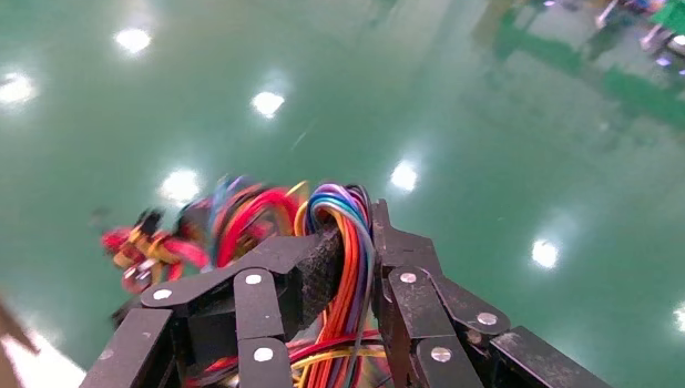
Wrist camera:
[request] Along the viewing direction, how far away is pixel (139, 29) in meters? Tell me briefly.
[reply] Close to 2.27 m.
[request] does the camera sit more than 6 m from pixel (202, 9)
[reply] nope
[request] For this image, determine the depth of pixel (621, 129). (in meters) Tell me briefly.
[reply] Pixel (621, 129) sits about 3.25 m away.
